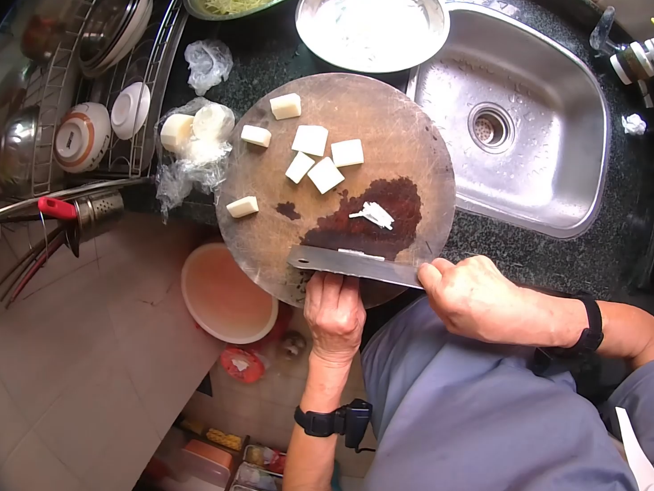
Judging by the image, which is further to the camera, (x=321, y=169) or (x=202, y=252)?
(x=202, y=252)

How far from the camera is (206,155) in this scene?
32.1 centimetres

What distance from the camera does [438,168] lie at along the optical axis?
306 mm

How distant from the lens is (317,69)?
1.072 ft

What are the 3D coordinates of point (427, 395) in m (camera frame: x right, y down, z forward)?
(0.103, 0.157, 0.242)

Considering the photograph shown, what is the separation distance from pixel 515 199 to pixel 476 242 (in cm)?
22.5

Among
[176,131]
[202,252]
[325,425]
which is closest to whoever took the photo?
[325,425]

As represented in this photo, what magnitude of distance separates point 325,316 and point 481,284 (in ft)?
0.547

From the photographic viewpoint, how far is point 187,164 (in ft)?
1.028

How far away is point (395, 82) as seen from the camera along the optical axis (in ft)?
0.983

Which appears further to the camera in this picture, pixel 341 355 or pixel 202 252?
pixel 202 252

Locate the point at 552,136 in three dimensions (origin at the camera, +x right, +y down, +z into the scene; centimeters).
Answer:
(47.9, -24.9, 41.0)

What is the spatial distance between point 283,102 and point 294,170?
0.086 meters

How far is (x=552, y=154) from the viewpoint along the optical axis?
1.390 feet

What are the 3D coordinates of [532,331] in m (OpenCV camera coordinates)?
(0.189, 0.078, 0.193)

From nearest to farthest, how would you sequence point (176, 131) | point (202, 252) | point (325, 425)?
point (325, 425), point (176, 131), point (202, 252)

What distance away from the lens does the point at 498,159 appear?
1.534 ft

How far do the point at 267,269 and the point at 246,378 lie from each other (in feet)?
4.061

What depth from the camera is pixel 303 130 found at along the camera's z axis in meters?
0.307

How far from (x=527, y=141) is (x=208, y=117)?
0.599m

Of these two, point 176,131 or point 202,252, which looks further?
point 202,252

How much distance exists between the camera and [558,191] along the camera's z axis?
42.0cm

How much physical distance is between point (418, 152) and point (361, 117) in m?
0.081
